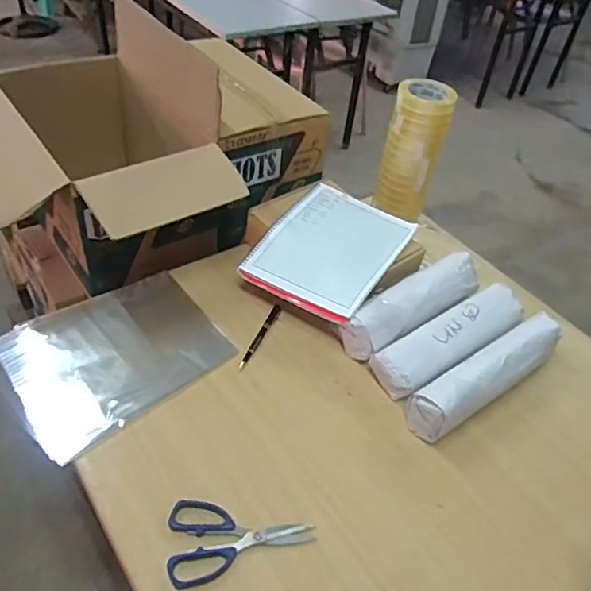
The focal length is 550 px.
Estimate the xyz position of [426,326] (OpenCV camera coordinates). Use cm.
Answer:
(22.9, 5.5, 96.2)

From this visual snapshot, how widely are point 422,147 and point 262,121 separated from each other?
0.33 m

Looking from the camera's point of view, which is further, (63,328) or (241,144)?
(241,144)

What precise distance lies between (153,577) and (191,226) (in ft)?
2.33

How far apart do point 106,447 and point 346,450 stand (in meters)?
0.35

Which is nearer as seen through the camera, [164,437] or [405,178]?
[164,437]

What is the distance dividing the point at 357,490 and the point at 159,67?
0.95 metres

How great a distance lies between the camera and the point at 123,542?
0.69 m

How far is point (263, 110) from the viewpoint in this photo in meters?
1.10

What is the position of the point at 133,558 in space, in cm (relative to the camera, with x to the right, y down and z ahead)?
(-19.8, 32.1, 67.6)

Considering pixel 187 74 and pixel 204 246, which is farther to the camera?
pixel 204 246

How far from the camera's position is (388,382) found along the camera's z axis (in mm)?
896

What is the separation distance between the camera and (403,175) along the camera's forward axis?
3.852ft

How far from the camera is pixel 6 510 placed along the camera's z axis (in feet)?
5.55

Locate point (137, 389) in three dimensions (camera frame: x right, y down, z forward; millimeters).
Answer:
(-247, 147, 860)

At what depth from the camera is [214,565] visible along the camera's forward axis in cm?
68.1

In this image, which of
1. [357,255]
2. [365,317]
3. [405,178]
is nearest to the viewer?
[365,317]

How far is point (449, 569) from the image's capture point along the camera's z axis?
71.7 centimetres

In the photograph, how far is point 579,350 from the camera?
3.332 feet

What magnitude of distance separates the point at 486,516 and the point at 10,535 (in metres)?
1.47

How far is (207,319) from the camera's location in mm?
1010

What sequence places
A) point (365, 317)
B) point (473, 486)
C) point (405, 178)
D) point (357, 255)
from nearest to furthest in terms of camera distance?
point (473, 486)
point (365, 317)
point (357, 255)
point (405, 178)

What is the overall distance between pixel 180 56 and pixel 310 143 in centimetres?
33.4
